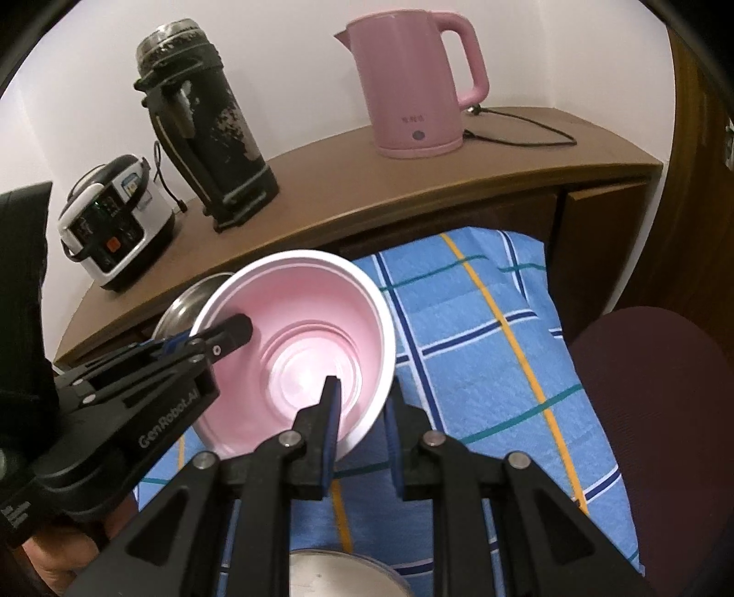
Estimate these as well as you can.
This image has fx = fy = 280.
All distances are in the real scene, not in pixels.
the point at x=205, y=153 distance from the point at x=161, y=160 = 15.6 in
the point at x=217, y=257 to the point at x=159, y=259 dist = 7.2 in
depth at the point at x=414, y=510 = 5.8 in
spatial distance the point at x=427, y=233 to the point at x=414, y=510 = 11.3 in
front-most of the point at x=159, y=259, the point at x=217, y=257 = The point at x=217, y=257
distant one of the point at x=554, y=373, the point at x=205, y=153 = The point at x=205, y=153
